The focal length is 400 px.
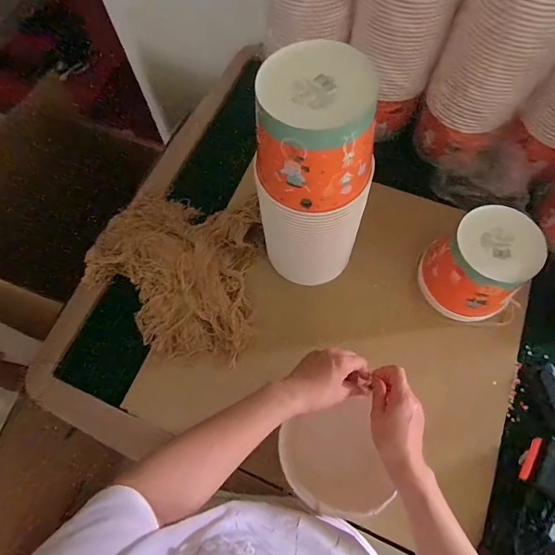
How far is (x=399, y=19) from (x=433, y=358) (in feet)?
1.874

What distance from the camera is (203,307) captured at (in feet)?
2.265

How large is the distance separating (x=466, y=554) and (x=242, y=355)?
0.419 meters

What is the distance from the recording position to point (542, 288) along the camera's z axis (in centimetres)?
71.5

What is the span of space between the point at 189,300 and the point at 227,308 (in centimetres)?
6.8

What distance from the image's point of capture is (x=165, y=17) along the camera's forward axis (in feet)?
3.806

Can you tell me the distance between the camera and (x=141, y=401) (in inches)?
27.20

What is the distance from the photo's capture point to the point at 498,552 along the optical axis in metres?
0.578

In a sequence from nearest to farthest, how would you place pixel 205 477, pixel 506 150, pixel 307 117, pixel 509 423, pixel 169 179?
pixel 307 117 → pixel 205 477 → pixel 509 423 → pixel 506 150 → pixel 169 179

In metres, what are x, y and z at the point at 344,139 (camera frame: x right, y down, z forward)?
(0.068, -0.143, 0.405)

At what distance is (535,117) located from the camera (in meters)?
0.675

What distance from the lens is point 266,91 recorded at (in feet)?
1.343

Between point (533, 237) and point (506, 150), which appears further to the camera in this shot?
point (506, 150)

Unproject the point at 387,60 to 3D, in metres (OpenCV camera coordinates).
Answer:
(0.190, -0.377, 0.676)

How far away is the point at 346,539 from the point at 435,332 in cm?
40.9

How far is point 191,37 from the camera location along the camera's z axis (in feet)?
3.995

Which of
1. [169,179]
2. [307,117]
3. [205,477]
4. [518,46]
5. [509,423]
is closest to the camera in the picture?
[307,117]

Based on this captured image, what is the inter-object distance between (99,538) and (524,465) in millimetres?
591

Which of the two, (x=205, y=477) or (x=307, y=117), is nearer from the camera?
(x=307, y=117)

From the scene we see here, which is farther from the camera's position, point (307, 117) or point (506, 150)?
point (506, 150)

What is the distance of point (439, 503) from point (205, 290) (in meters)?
0.456

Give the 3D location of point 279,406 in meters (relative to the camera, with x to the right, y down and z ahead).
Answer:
(0.001, 0.153, 0.476)

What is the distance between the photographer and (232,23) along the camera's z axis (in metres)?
1.242
